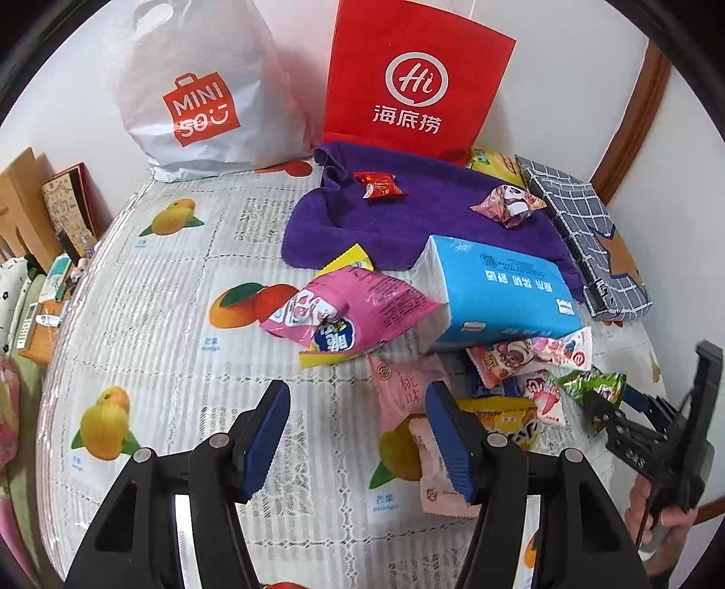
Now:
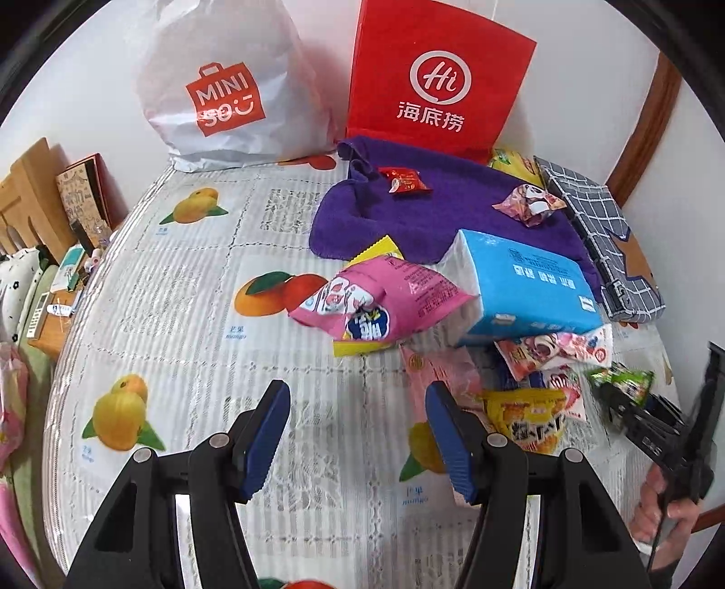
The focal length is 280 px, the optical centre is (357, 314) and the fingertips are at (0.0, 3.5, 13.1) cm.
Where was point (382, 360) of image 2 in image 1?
[352, 369]
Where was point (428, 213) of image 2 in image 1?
[403, 218]
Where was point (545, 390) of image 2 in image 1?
[517, 397]
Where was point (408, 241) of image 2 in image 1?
[379, 248]
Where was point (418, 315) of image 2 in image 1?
[384, 325]
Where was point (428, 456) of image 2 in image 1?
[399, 463]
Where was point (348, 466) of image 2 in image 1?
[318, 474]
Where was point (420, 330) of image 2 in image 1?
[386, 340]
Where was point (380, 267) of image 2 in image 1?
[345, 279]
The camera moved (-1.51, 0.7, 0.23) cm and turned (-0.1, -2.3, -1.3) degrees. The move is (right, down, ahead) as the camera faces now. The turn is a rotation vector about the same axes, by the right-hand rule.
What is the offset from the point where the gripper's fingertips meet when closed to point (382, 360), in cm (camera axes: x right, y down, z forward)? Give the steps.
In image 1: (352, 369)
Lens distortion: small
Corrected for the turn = (352, 369) rotated by (0.1, 2.3, 1.3) degrees = (362, 368)
Parallax in x = 362 - 382 = -20 px
Pixels from centre = 362 - 357 = 5 px
Depth = (focal length · move right - pixels from centre · move ahead) / parallax = (280 · (-1.51) - 5 · 0.23) / (-20) = (-422.8 - 1.15) / (-20) = -423.95 / (-20) = 21.2 cm
Right of the camera = (x - centre x) · depth / focal length = (382 - 357) · 21.2 / 280 = 1.9 cm
Down from the camera = (y - centre y) · depth / focal length = (360 - 314) · 21.2 / 280 = 3.5 cm
Offset = (right, down, depth) - fingertips = (1.9, 3.5, 21.2) - (0.0, 3.5, 13.1) = (1.9, 0.0, 8.1) cm
Between the fingers? no
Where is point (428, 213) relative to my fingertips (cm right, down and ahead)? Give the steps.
In image 1: (403, 218)
Lens distortion: too large to triangulate
Depth ≈ 30.5 cm
Right of the camera ≈ 8.4 cm
Down from the camera ≈ -11.8 cm
Offset = (right, down, depth) - fingertips = (8.4, -11.8, 30.5) - (0.0, 3.5, 13.1) = (8.4, -15.3, 17.4) cm
Between the fingers? no
